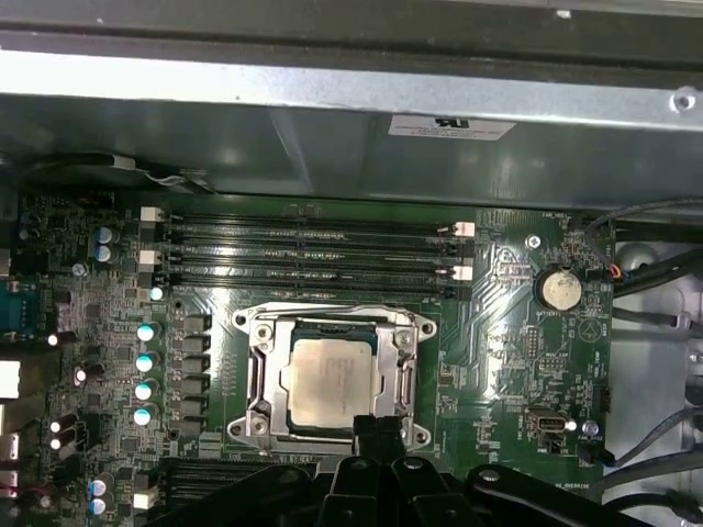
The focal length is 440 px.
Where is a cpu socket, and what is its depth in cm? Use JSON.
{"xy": [327, 365], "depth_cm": 21.2}
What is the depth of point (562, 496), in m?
0.097
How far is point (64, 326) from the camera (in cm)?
21.7
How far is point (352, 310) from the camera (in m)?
0.217
